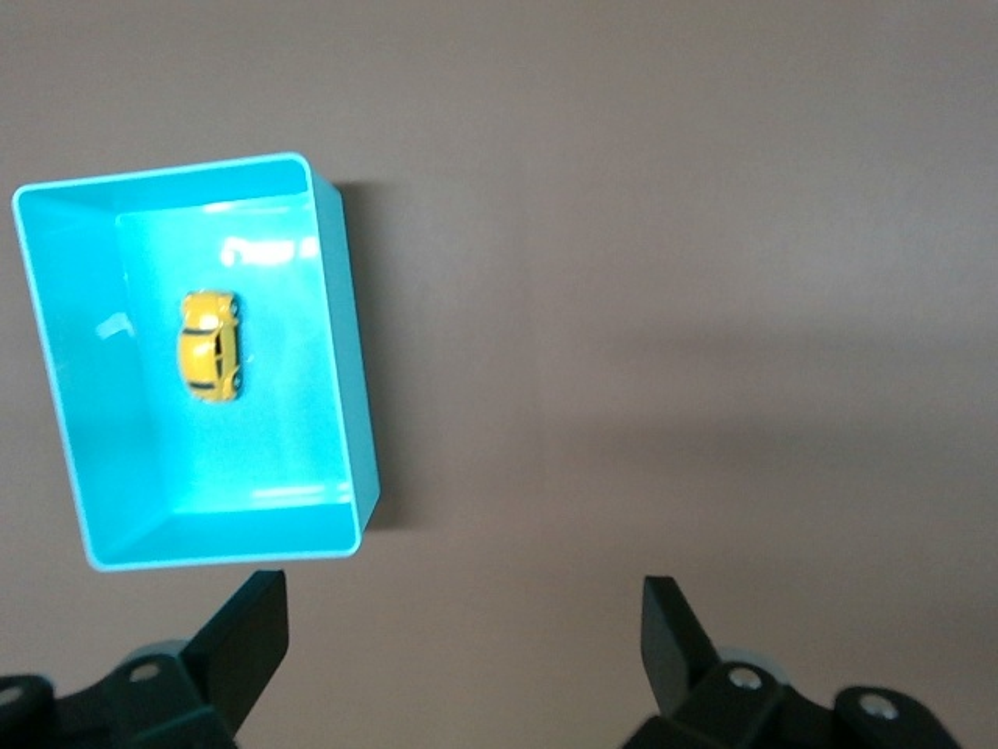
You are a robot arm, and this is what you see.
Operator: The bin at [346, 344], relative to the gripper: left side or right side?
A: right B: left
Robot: B
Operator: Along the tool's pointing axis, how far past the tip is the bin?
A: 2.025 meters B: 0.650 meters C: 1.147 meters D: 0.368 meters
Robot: D
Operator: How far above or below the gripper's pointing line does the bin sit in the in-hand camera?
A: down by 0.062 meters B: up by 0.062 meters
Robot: B
